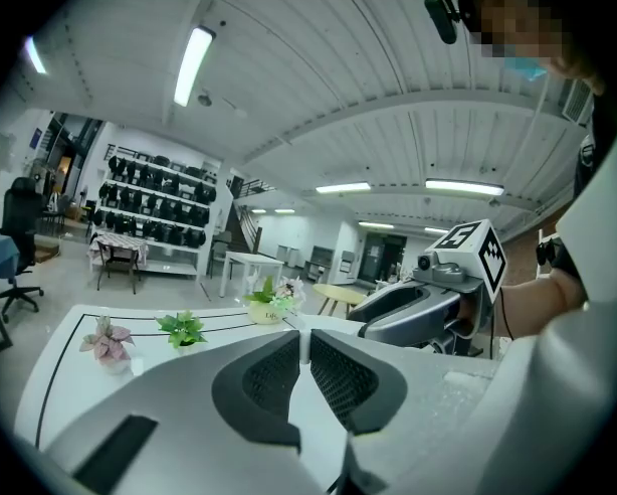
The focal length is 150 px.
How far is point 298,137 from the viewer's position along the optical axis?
2.042 meters

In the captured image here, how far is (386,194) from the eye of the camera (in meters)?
3.157

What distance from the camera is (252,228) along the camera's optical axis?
5367 millimetres

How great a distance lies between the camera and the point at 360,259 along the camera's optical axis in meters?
5.642

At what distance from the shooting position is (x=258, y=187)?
5.316 meters

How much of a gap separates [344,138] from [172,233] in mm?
3281

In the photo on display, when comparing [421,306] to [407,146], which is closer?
[421,306]

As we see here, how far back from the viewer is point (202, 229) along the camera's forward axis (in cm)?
247.8

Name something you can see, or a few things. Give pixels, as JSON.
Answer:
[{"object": "thin tape", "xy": [301, 346]}]

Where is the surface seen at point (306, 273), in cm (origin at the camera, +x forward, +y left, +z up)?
(530.1, 5.3, -90.9)

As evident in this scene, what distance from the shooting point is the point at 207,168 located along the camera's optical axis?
21.695ft

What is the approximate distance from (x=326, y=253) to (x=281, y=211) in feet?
7.553

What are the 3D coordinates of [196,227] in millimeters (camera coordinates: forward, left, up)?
(2377, 2033, 374)

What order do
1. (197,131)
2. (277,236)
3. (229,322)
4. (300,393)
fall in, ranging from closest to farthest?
(300,393) → (229,322) → (197,131) → (277,236)

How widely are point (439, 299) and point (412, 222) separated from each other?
17.056 feet

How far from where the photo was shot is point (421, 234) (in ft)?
15.245

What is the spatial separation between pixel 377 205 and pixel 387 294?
4.770 meters

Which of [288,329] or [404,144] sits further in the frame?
[404,144]
